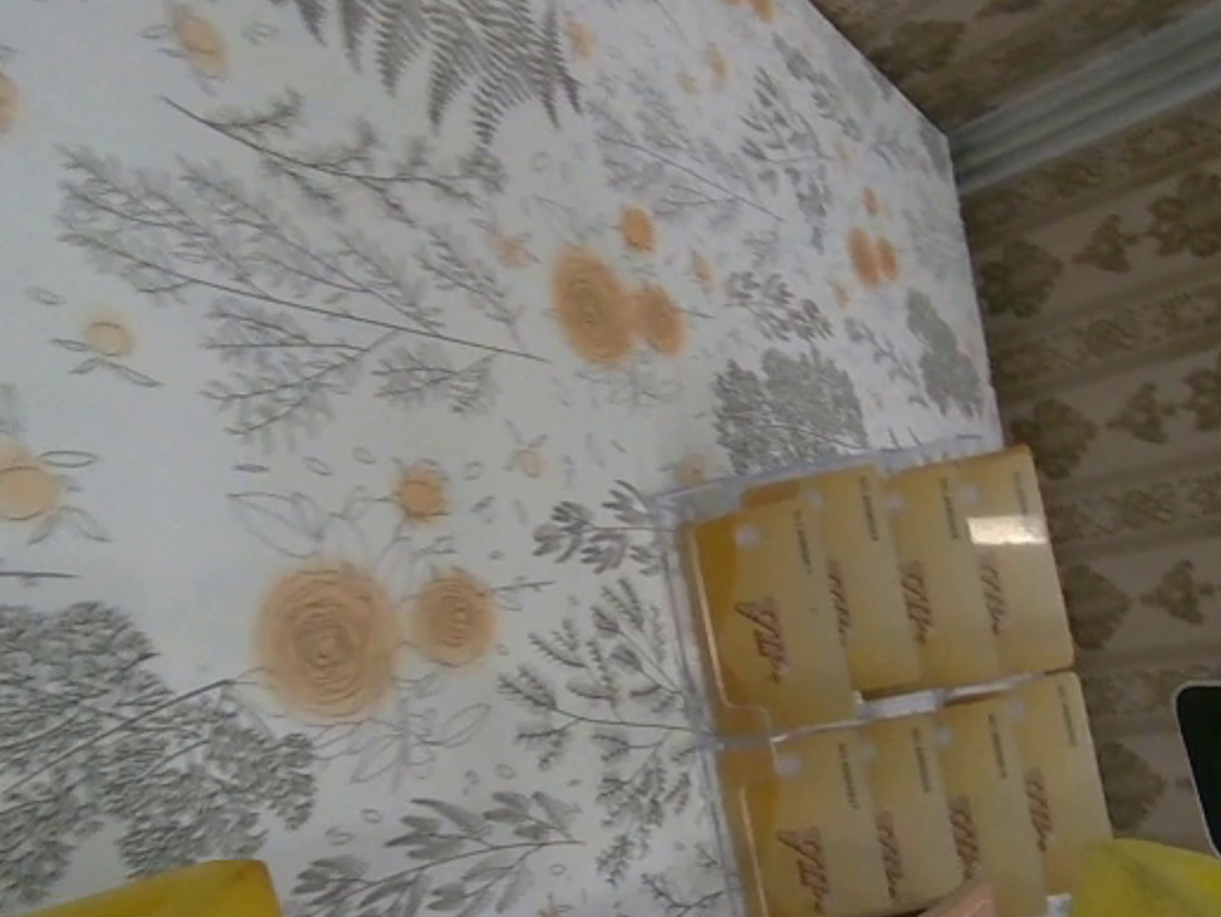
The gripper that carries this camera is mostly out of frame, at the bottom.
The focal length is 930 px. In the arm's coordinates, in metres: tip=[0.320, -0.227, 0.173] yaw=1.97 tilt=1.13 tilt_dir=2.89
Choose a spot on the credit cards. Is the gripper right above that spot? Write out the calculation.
Credit cards: pixel (934, 614)
Where the gripper would land: (70, 901)
Gap right in the picture ≈ 0.257 m
Gap up in the picture ≈ 0.102 m
Picture right, in the arm's axes = (cos(yaw), sin(yaw)) = (cos(1.97), sin(1.97)) = (-0.389, 0.921)
Picture up, in the arm's axes = (-sin(yaw), cos(yaw)) = (-0.921, -0.389)
Move = gap right * picture right + gap up * picture up = 0.257 * (-0.389, 0.921) + 0.102 * (-0.921, -0.389) = (-0.194, 0.197) m
Goal = tip + move = (0.320, -0.227) + (-0.194, 0.197) = (0.126, -0.030) m
Distance to move = sqrt((-0.194)^2 + 0.197^2) = 0.276 m
Lined up (within 0.02 m)? 0.276 >= 0.02, so no
